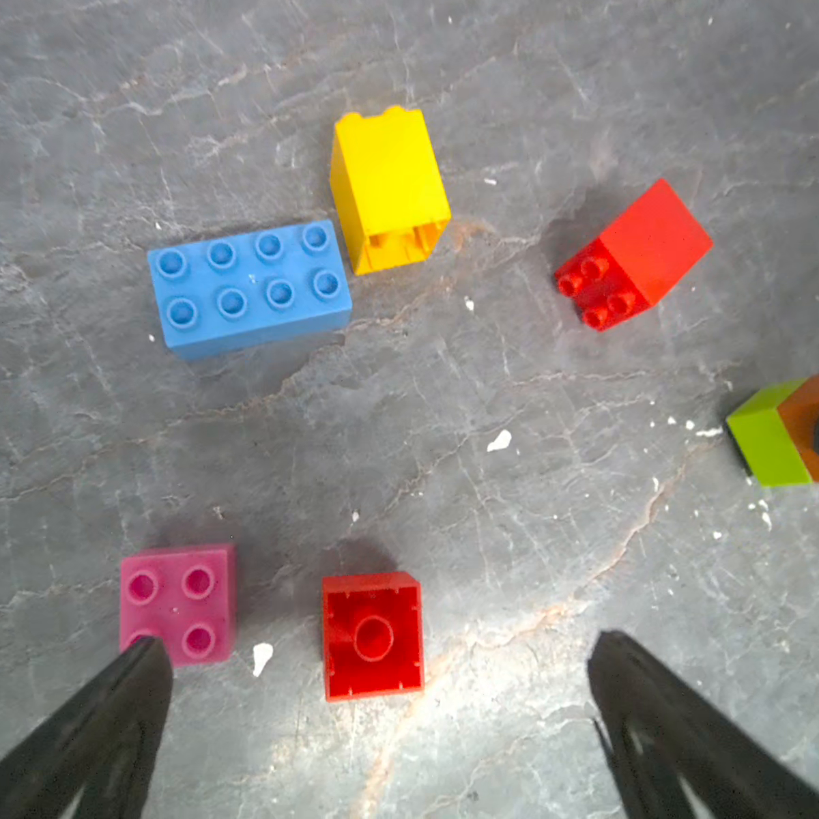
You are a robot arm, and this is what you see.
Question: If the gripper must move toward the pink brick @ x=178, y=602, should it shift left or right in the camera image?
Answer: left

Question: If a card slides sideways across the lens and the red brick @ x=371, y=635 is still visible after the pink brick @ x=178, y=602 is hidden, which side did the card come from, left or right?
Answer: left

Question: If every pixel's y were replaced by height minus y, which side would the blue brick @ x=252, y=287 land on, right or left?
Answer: left

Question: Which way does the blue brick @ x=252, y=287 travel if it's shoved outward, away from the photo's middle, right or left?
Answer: left

